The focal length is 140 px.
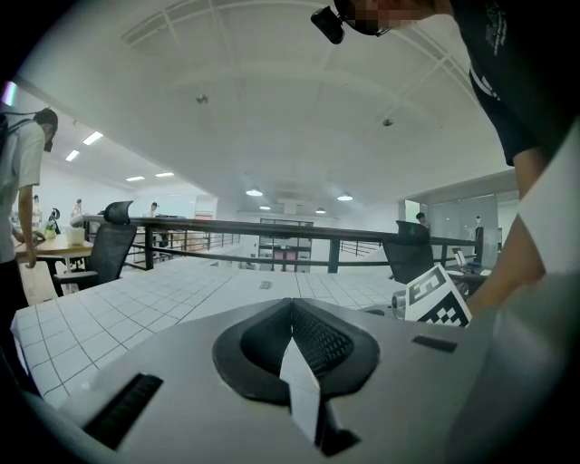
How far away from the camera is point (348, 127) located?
2.310 meters

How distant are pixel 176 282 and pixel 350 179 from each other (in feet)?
15.082

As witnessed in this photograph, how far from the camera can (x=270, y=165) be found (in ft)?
12.928

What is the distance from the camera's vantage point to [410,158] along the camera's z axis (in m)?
2.330

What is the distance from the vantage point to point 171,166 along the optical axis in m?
2.135

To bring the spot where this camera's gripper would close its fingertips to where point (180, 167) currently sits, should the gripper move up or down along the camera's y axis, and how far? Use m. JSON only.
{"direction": "up", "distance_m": 1.489}

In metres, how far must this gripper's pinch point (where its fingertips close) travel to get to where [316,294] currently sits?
0.403

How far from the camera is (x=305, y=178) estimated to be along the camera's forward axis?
4468mm

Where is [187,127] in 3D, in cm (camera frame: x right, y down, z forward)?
(-218.9, -218.2, 202.1)

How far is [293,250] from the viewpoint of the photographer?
820.5 cm

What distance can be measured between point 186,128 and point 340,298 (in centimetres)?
372.2

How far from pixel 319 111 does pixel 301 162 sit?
1.642 m

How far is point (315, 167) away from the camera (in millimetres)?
3791

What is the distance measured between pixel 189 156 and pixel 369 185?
507.6 centimetres

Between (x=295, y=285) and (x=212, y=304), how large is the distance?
323mm

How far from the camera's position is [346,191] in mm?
4686

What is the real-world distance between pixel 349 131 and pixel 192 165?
3706mm

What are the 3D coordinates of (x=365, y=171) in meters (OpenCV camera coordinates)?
(2.078, -1.675, 3.388)

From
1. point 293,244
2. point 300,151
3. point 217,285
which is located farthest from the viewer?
point 293,244

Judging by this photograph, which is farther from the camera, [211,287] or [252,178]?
[252,178]

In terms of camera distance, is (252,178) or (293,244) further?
(293,244)

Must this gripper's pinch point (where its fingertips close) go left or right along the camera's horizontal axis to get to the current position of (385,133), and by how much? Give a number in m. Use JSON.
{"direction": "right", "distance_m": 1.906}

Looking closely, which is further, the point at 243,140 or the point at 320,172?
the point at 320,172

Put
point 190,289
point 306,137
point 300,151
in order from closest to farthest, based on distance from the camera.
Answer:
point 190,289 → point 306,137 → point 300,151

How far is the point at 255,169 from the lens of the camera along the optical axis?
415.7 centimetres

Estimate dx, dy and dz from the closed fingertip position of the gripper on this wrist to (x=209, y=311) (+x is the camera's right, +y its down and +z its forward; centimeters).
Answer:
(-22.4, 15.8, 18.8)

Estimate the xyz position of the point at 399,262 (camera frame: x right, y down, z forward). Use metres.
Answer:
(0.699, 0.203, 0.743)
